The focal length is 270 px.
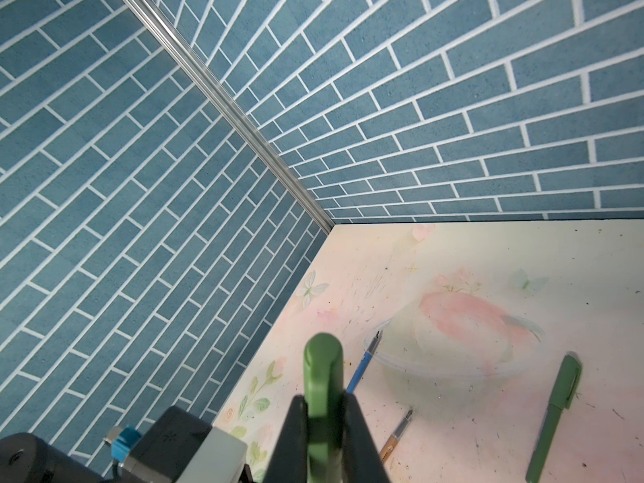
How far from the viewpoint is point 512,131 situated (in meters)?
0.38

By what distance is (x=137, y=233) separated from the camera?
23.11 inches

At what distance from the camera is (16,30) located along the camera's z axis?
0.48m

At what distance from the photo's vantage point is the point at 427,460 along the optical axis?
342mm

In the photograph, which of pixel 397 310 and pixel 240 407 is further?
pixel 240 407

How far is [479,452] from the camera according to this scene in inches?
12.43

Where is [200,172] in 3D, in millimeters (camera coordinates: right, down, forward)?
(-295, -154, 665)

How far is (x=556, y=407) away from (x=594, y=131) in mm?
304

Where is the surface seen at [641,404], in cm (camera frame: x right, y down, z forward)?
(31.8, 15.1, 26.4)

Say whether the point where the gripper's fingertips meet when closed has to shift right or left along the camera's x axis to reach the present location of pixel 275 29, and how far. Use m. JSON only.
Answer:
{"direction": "left", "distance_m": 0.076}

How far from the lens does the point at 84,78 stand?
53.3 centimetres

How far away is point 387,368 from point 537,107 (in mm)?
405

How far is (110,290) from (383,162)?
61.7 centimetres

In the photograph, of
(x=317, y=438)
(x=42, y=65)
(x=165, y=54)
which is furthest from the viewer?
(x=165, y=54)

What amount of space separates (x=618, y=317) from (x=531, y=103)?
0.26m

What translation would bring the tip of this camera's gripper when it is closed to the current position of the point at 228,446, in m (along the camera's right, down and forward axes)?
(-0.044, 0.039, 0.035)

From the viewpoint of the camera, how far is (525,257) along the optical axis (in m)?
0.43

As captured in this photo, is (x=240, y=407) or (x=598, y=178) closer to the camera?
(x=598, y=178)

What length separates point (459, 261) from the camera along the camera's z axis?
49.6 centimetres

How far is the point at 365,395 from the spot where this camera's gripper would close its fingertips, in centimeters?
41.1

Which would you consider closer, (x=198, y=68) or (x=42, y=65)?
(x=42, y=65)

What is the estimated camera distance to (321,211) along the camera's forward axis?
0.86m

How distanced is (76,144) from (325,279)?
0.58 meters

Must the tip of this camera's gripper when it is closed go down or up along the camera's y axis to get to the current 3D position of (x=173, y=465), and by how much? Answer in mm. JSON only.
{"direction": "down", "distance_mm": 37}

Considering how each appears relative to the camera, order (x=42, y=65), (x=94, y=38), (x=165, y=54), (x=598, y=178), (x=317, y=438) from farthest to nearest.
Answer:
(x=165, y=54) → (x=94, y=38) → (x=42, y=65) → (x=598, y=178) → (x=317, y=438)

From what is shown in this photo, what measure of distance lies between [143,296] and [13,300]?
193 millimetres

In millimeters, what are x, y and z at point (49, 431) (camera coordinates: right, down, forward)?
(-524, 340, 504)
